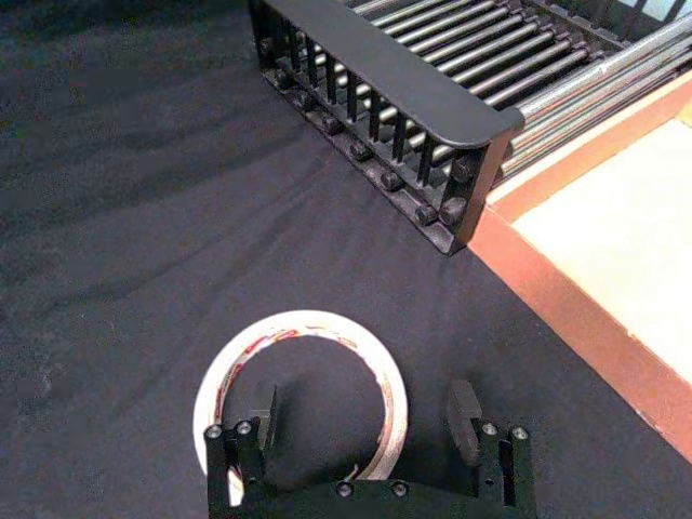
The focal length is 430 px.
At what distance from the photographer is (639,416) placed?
7.44 inches

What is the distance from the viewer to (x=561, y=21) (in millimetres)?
340

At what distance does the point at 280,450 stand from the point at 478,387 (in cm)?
9.4

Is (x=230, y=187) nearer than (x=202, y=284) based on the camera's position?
No

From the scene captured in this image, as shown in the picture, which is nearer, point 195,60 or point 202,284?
point 202,284

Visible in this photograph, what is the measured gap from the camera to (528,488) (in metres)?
0.139

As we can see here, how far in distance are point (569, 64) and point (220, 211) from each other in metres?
0.279

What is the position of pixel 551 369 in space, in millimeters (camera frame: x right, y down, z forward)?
(97, 49, 202)

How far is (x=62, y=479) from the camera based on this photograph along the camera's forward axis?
0.182 meters

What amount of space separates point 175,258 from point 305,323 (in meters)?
0.091

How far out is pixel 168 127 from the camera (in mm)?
306

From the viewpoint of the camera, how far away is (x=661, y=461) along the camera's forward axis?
17.9cm

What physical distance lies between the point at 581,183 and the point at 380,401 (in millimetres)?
186

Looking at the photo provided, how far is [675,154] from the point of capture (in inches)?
10.83

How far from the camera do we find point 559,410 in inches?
7.54

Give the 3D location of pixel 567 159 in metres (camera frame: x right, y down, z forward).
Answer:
(0.117, -0.057, 0.227)

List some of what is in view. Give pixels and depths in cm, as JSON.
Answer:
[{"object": "white tape", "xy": [308, 323], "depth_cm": 20.9}]
